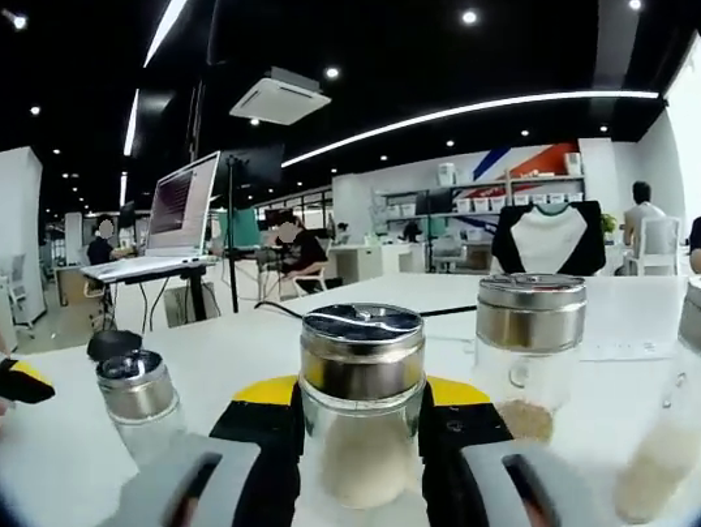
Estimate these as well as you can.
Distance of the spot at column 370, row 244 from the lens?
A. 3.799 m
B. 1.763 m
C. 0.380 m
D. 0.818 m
A. 3.799 m

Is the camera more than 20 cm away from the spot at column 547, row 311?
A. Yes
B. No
B. No

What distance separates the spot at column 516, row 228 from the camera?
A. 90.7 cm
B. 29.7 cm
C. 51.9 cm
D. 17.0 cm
A. 90.7 cm

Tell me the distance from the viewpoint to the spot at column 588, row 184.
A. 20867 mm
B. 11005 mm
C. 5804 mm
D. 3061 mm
D. 3061 mm

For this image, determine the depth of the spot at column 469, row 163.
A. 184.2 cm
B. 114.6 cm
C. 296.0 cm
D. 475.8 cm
D. 475.8 cm

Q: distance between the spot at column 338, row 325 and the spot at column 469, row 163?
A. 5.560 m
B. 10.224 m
A. 5.560 m

